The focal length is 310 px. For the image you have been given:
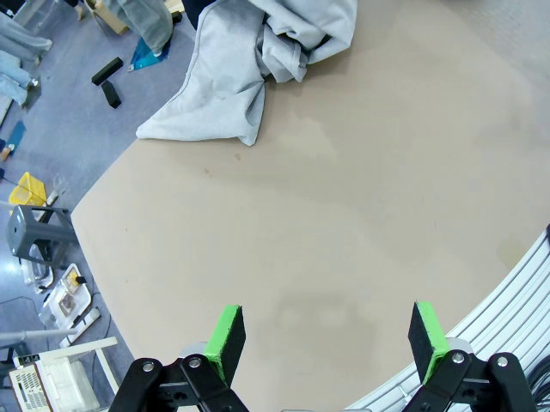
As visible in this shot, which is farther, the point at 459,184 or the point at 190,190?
the point at 190,190

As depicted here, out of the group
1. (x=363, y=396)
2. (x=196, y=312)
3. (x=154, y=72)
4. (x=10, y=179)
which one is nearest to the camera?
(x=363, y=396)

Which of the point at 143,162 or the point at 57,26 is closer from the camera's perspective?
the point at 143,162

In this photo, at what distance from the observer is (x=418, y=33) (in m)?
0.439

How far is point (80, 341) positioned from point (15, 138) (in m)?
2.071

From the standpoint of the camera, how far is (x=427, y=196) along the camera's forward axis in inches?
15.64

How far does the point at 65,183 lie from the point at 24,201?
0.370 meters

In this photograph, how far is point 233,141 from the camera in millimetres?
496

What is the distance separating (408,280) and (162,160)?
448 mm

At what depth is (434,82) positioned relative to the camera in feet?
1.375

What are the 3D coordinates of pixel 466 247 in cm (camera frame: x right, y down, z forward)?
(26.5, 5.2, 37.0)

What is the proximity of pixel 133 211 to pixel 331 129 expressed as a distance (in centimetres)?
37.2

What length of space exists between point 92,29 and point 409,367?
3.105m

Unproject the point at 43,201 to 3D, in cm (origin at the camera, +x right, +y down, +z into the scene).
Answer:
(-164.3, -6.3, 177.0)

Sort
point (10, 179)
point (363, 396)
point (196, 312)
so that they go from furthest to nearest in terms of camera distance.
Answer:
point (10, 179), point (196, 312), point (363, 396)

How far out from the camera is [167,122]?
53.7 cm

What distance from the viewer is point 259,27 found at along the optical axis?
1.494ft

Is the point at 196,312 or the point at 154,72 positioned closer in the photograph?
the point at 196,312

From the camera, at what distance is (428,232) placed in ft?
1.277

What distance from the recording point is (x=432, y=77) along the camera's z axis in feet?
1.382

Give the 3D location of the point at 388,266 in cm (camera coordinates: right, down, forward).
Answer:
(15.5, 7.7, 39.7)

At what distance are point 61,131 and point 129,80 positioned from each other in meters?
0.721

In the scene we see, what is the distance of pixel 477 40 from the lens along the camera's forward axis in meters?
0.407
